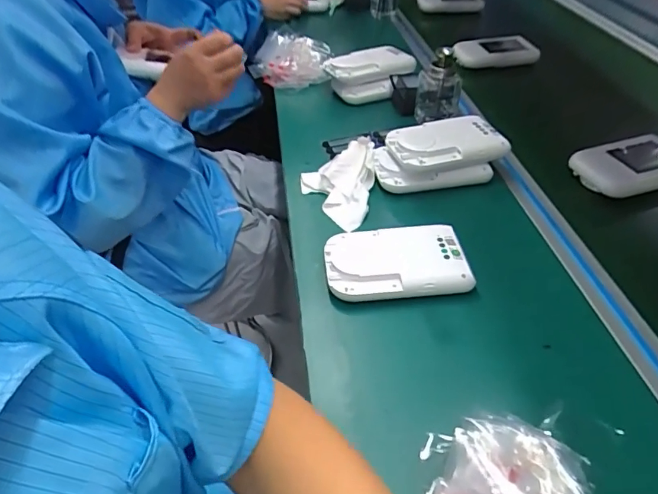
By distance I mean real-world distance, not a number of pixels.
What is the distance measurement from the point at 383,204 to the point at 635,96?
0.91 metres

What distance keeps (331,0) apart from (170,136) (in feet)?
2.66

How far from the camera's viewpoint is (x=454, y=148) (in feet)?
1.93

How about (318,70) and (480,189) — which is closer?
(480,189)

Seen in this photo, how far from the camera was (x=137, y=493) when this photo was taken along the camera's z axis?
19.5 centimetres

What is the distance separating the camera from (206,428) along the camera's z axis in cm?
25.1

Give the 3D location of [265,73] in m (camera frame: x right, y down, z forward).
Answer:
(-0.124, -0.343, 0.904)

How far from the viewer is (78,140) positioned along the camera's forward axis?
1.846ft

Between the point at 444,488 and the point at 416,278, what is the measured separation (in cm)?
20.4

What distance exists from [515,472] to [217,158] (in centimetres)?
77.2

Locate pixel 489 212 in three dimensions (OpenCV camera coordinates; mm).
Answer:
(204, -45, 584)

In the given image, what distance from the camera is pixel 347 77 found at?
2.577ft

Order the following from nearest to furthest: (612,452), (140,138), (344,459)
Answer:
(344,459) → (612,452) → (140,138)

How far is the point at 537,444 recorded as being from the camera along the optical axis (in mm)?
344

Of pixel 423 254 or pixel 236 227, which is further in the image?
pixel 236 227

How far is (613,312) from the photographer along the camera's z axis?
45.9 cm

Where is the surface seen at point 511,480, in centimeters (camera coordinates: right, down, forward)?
(13.2, 16.9, 33.2)

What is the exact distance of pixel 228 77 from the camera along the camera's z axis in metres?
0.58

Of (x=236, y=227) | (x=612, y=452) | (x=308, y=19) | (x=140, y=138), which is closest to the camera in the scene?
(x=612, y=452)

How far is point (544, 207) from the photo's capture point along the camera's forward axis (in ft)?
1.83

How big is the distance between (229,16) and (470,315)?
2.812ft

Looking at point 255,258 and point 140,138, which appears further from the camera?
point 255,258

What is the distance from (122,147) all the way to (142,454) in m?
0.48
